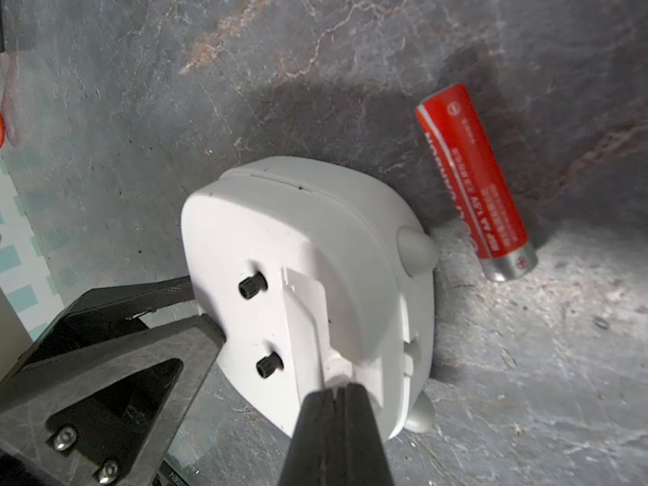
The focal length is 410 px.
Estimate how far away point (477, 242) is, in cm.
10.4
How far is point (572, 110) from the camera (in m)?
0.093
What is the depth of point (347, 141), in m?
0.139
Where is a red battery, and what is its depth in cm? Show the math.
Pixel: (457, 138)
Edges: (437, 93), (516, 277)
Size in the image = √((516 - 437)² + (277 - 93)²) = 200 px
Real size ≈ 4.7 cm
Depth = focal length × real size / size in the image = 410 × 4.7 / 200 = 9.6 cm
